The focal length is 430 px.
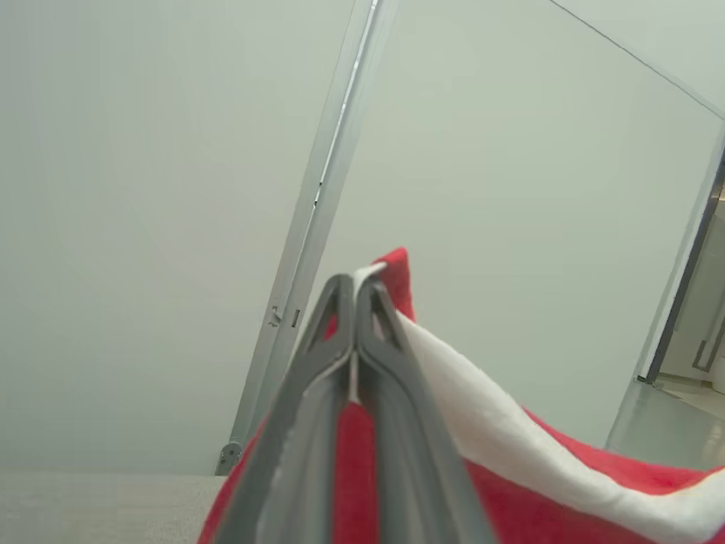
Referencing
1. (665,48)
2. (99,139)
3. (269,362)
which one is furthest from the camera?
(665,48)

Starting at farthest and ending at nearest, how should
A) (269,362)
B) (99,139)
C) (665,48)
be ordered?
1. (665,48)
2. (269,362)
3. (99,139)

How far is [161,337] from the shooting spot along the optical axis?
65.0 centimetres

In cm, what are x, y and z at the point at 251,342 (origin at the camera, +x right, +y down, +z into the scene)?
(-18.1, 11.7, 69.3)

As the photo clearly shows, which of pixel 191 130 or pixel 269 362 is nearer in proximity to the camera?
pixel 191 130

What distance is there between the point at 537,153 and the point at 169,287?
0.699m

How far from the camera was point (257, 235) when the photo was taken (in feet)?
2.184

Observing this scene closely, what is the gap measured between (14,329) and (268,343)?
1.194 ft

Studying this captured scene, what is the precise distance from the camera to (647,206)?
94.7 cm

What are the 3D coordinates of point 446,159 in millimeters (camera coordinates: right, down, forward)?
(148, -198, 753)

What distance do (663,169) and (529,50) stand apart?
1.433 feet

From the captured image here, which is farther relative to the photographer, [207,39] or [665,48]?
[665,48]

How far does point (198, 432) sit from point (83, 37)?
2.005ft

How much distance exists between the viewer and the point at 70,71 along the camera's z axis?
50.8 cm

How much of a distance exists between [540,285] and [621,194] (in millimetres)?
263

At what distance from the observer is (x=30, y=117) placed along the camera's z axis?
504 millimetres

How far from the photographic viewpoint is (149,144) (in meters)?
0.573

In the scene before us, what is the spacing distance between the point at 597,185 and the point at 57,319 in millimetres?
1000

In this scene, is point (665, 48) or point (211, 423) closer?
point (211, 423)

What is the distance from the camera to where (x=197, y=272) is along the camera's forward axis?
0.647 m

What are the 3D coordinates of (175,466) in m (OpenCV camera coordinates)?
(-0.313, 0.327, 0.696)

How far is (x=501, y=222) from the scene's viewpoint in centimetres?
82.8

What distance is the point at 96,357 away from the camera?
2.022ft
